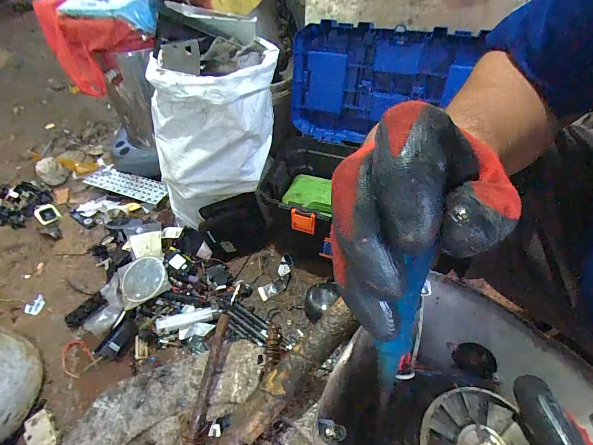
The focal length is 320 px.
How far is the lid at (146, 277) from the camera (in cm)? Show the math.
Opposite edges: (143, 257), (143, 302)
Actual size ≈ 11.6 cm
Apparent size = 302 − 257 = 45 px
Depth = focal length × actual size / apparent size = 320 × 11.6 / 45 = 82.5 cm
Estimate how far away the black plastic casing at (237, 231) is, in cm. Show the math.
Opposite edges: (203, 239), (264, 217)
Actual size ≈ 16.6 cm
Apparent size = √((264 − 203)² + (239 − 217)²) = 65 px
Depth = focal length × actual size / apparent size = 320 × 16.6 / 65 = 81.7 cm
